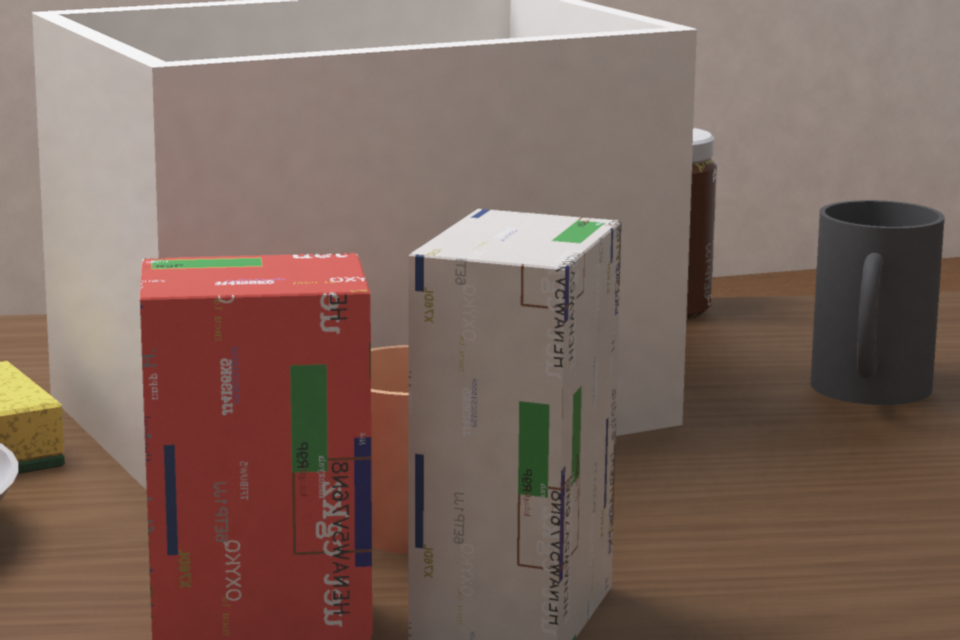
farther of the mug @ x=876, y=301 and the box @ x=512, y=426 = The mug.
farther from lens, pixel x=367, y=248 or pixel x=238, y=607 = Pixel x=367, y=248.
farther from viewpoint pixel x=96, y=153 vs pixel x=740, y=153 = Pixel x=740, y=153.
